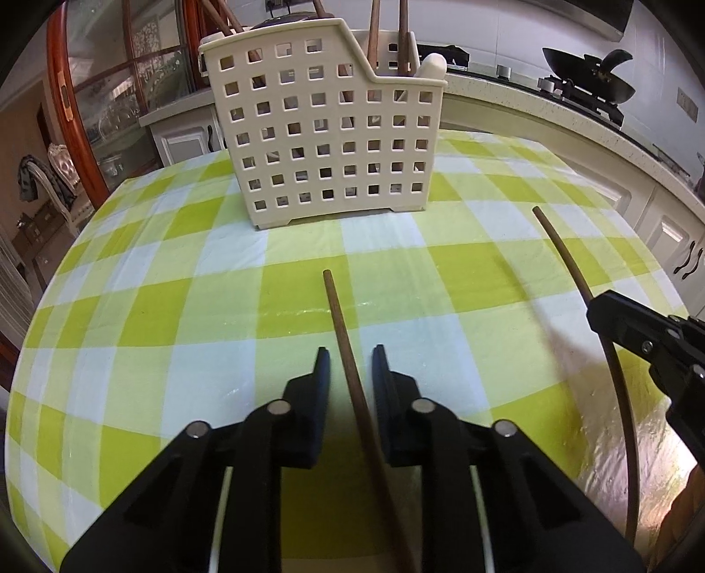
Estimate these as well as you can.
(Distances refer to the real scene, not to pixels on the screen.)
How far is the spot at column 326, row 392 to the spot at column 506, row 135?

About 53.9cm

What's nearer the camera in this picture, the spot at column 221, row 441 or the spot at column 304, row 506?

The spot at column 221, row 441

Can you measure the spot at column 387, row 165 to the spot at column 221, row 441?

About 18.3cm

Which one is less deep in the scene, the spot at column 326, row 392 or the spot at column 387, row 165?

The spot at column 326, row 392

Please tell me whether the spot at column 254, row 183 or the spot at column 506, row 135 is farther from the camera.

The spot at column 506, row 135

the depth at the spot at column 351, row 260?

About 17.6cm

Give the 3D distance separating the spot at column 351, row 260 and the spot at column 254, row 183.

About 8.9cm

